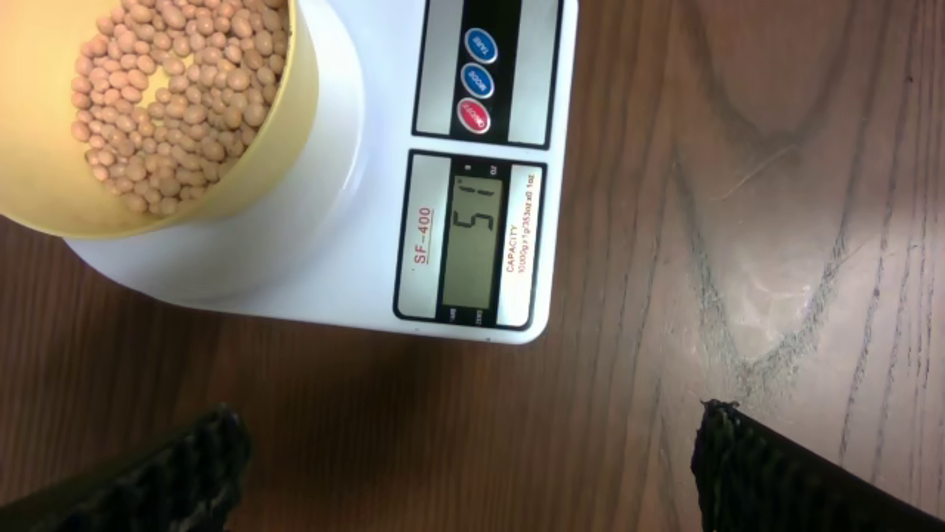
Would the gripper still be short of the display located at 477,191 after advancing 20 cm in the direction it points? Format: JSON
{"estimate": false}
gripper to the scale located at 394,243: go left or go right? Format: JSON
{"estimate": "left"}
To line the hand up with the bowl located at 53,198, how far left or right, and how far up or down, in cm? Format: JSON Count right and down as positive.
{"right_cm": -14.3, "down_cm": -2.2}
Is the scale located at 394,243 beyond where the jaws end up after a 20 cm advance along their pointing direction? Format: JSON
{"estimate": false}
